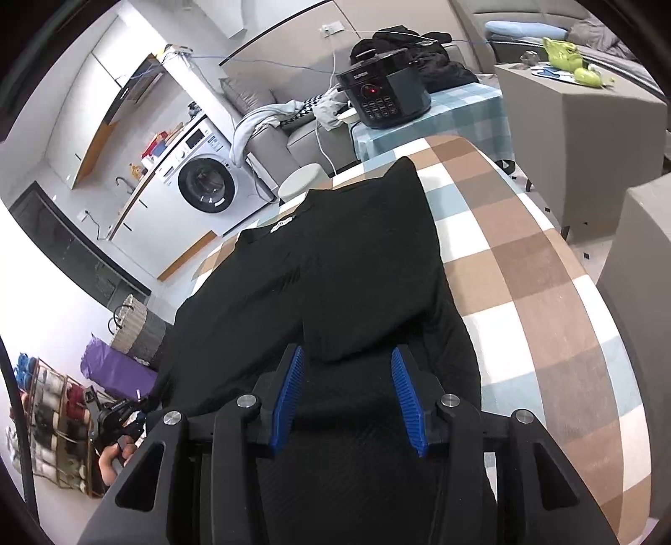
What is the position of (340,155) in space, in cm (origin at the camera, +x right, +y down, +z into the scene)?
(-2.0, -84.9, 150.0)

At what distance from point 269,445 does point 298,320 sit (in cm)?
23.2

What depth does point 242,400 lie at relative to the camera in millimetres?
78

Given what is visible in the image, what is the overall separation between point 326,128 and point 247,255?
1.274m

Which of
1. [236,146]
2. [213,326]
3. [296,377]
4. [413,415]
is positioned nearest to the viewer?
[413,415]

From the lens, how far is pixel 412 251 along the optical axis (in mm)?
267

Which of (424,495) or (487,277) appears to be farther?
(487,277)

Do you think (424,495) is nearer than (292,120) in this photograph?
Yes

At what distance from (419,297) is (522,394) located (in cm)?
12.5

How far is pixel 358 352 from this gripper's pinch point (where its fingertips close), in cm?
10.5

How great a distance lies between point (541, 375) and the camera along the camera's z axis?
14.6cm

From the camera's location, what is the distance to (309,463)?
0.189 meters

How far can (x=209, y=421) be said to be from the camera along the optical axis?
0.071m

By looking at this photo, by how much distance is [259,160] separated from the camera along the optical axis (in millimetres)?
1507

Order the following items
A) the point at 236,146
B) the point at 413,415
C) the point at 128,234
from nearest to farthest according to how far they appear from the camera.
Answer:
the point at 413,415 < the point at 236,146 < the point at 128,234

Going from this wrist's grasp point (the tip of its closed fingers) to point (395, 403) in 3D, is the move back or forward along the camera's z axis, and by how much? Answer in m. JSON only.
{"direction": "forward", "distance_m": 0.055}

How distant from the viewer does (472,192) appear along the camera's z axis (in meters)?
0.289

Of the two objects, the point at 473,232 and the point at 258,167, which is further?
the point at 258,167

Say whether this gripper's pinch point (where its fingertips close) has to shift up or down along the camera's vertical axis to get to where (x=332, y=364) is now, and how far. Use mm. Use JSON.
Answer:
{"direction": "down", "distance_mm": 37}

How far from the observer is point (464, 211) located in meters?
0.276

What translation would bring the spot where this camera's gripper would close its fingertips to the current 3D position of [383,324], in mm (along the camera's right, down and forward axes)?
(35, -3, 98)

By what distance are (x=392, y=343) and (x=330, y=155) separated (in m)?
1.566

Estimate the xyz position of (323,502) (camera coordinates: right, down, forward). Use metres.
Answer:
(-0.016, 0.180, 0.159)

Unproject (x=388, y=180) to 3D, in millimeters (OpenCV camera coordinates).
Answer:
(67, -161, 360)

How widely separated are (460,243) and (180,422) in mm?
274

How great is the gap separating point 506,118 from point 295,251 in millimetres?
969

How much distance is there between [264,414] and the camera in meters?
0.073
